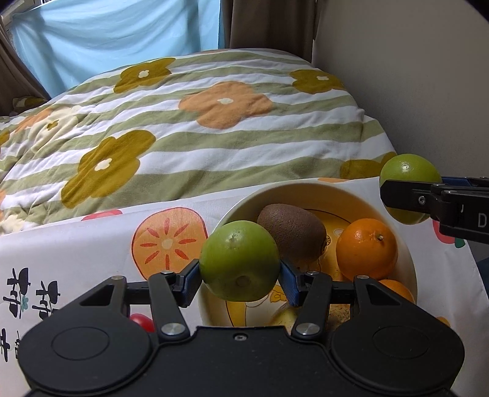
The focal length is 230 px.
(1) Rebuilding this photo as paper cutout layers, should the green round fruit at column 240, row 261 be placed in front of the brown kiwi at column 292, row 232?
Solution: yes
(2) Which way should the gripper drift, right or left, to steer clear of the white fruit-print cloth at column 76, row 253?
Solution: right
